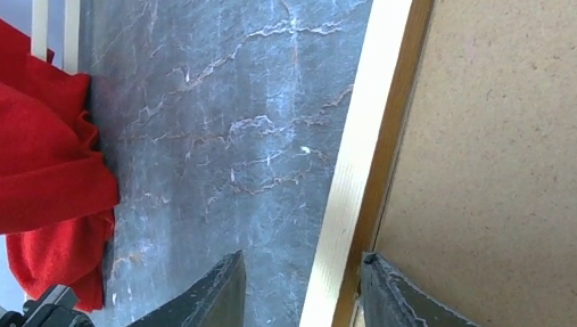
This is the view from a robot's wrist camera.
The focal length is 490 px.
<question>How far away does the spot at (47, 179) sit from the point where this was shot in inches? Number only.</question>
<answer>13.8</answer>
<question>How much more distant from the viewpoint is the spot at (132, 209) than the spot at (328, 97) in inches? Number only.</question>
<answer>6.8</answer>
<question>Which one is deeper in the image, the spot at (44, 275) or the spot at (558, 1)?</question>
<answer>spot at (44, 275)</answer>
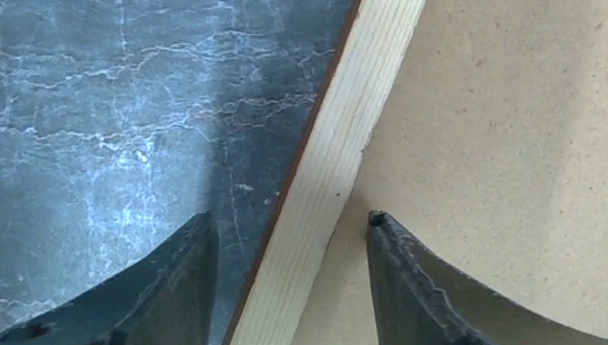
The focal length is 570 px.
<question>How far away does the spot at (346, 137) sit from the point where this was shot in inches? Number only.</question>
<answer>5.5</answer>
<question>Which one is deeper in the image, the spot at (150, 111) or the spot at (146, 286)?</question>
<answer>spot at (150, 111)</answer>
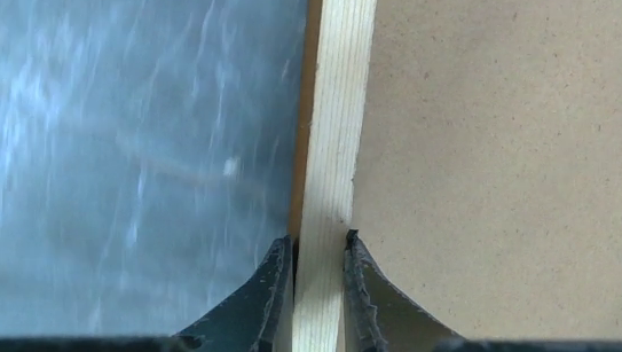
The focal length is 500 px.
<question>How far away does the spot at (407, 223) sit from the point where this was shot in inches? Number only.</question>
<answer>6.6</answer>
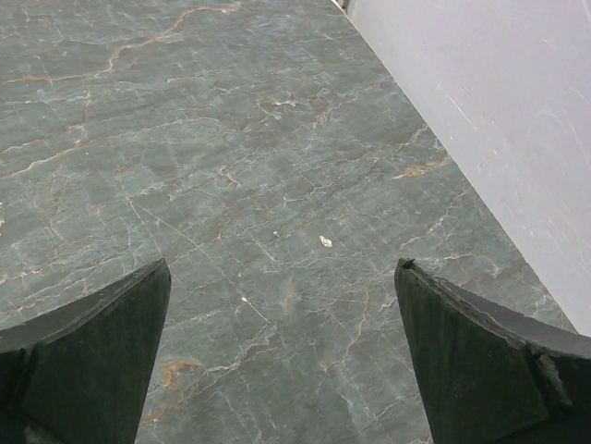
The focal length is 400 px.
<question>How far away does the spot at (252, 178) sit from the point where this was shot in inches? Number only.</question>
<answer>11.7</answer>
